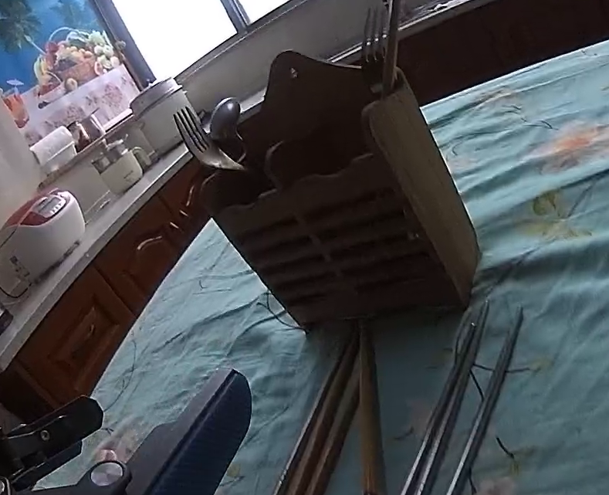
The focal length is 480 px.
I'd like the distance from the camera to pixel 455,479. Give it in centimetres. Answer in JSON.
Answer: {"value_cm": 19.0}
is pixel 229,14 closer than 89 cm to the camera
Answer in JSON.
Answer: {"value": false}
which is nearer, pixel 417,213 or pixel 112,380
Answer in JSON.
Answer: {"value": "pixel 417,213"}
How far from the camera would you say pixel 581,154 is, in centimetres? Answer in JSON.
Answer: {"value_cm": 33.1}
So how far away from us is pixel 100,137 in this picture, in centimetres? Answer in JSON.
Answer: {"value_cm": 191.6}
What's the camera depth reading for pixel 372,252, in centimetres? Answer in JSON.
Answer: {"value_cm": 28.8}
